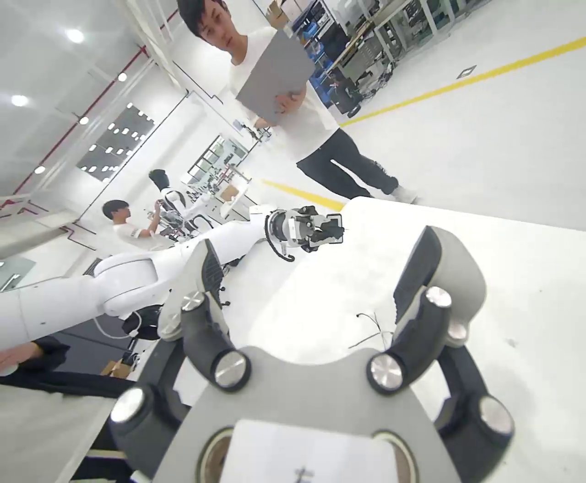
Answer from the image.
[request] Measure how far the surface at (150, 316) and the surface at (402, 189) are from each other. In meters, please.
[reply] 2.723 m
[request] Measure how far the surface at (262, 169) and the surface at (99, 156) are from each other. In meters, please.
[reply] 3.862 m
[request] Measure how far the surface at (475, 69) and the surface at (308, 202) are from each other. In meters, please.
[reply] 2.029 m
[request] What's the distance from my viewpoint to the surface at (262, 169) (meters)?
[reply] 5.770 m
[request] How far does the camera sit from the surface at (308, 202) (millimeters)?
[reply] 2615 mm
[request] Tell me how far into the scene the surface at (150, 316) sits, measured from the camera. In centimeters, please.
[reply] 211.7 cm
